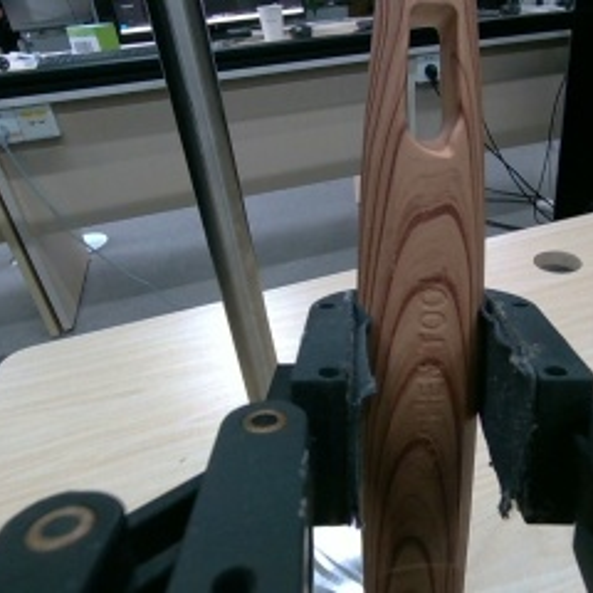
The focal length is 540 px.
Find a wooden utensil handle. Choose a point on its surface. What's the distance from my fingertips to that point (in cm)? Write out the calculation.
Where the fingertips would meet: at (421, 332), depth ≈ 11.4 cm
Wooden utensil handle: at (423, 310), depth ≈ 9.7 cm
Forward = object depth - fingertip depth = 9.7 - 11.4 = -1.7 cm
Right of the fingertips ≈ -0.1 cm
Down from the fingertips ≈ -0.5 cm
Distance = √(forward² + right² + down²) = √((-1.7)² + (-0.1)² + (-0.5)²) = 1.8 cm
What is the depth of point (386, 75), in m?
0.09
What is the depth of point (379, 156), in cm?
9.4
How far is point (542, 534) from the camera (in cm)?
30.8
